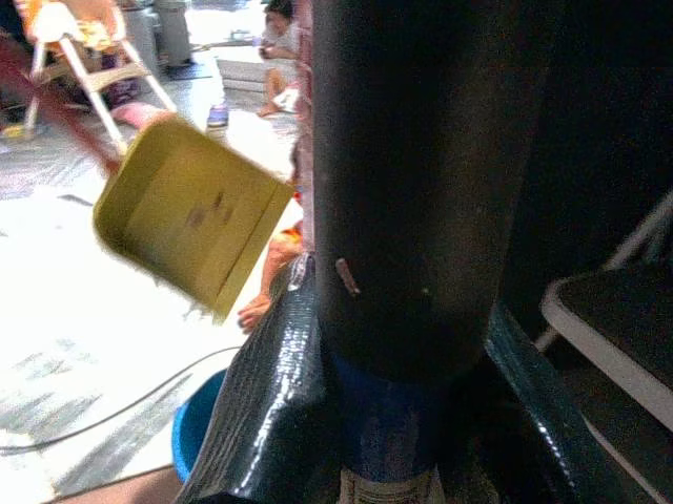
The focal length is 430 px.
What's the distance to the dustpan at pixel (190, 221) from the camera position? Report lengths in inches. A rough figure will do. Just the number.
26
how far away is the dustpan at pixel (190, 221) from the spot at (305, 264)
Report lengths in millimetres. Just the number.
637
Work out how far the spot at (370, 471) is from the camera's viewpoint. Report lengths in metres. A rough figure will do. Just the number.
0.07
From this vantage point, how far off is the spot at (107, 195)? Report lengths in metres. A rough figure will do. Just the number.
0.58
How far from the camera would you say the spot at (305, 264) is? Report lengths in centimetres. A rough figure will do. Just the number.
8
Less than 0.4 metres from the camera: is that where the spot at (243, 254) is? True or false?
False.
